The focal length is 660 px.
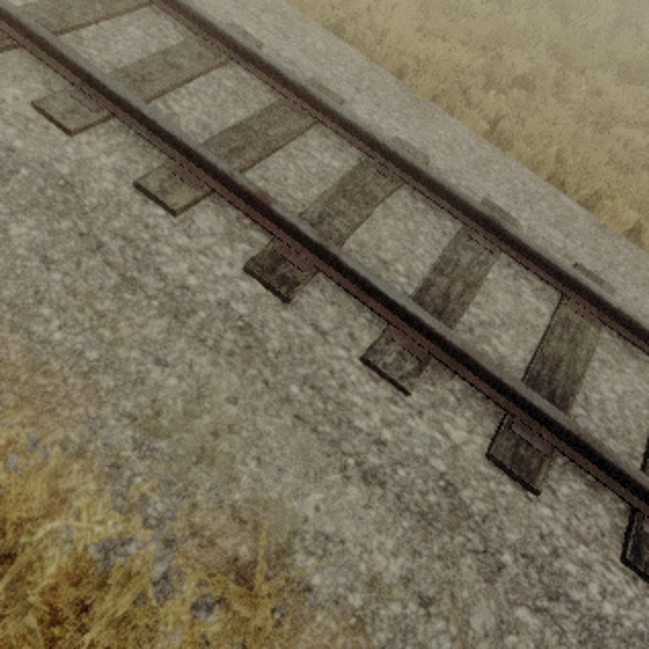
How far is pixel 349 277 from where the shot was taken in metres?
4.61

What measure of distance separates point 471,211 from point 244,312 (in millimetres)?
2398

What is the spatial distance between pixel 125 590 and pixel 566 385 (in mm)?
3282

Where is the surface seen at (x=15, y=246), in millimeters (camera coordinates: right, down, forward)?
(-1959, -497, 3999)

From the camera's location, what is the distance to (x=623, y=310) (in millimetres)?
5422

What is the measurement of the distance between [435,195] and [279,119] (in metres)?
1.49

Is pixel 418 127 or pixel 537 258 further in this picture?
pixel 418 127

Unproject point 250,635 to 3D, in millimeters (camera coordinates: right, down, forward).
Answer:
(-385, 1562, 3388)

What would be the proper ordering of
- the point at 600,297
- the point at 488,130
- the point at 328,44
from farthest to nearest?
the point at 488,130 → the point at 328,44 → the point at 600,297

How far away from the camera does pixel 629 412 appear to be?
5.07 metres

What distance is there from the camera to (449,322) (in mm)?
4815

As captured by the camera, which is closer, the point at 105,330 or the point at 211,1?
the point at 105,330

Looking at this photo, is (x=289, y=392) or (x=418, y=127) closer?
(x=289, y=392)

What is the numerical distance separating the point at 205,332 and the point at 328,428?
979 millimetres

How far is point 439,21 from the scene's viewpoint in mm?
8593

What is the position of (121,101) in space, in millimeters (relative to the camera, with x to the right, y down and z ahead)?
(-1512, -1661, 4685)

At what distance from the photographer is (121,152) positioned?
464cm

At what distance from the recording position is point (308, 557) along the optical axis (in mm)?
3601

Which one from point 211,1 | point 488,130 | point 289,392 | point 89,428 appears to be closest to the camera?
point 89,428

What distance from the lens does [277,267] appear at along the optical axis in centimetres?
448

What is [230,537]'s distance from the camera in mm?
3530

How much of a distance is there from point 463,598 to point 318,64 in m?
5.25

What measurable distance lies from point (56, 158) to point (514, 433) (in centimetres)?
362
